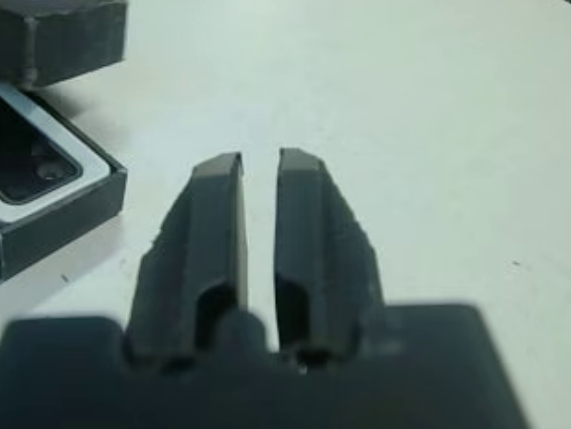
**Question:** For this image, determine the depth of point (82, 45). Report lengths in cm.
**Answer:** 19.2 centimeters or so.

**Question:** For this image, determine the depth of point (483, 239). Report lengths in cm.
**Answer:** 25.4 centimeters or so.

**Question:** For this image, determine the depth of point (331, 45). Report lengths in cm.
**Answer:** 33.9 centimeters or so.

